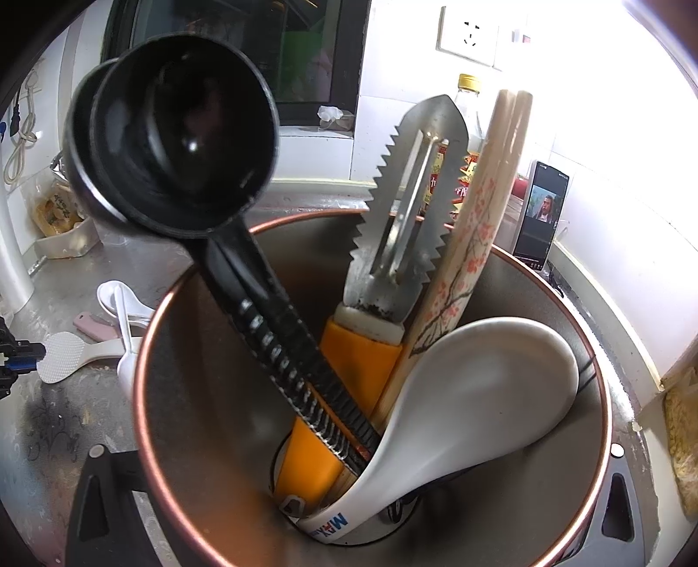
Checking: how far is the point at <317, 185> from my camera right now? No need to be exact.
Its depth is about 38 centimeters.
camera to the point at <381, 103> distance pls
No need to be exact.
It's roughly 30 centimeters from the lens.
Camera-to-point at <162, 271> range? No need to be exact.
About 26 centimeters from the camera.
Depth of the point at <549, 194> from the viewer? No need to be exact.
Its depth is about 28 centimeters.
